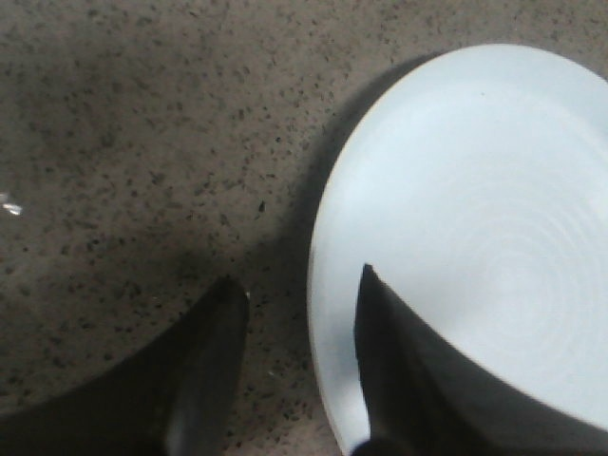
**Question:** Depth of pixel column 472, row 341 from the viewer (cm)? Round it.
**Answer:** 17 centimeters

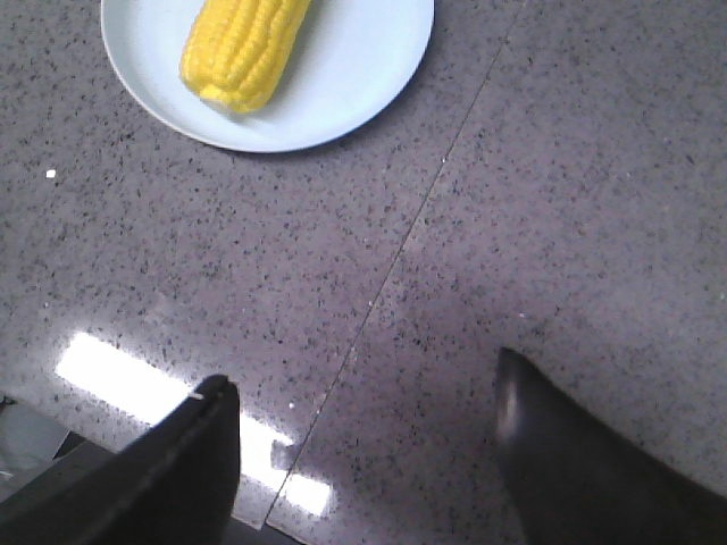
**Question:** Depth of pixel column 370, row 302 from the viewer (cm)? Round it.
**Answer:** 30 centimeters

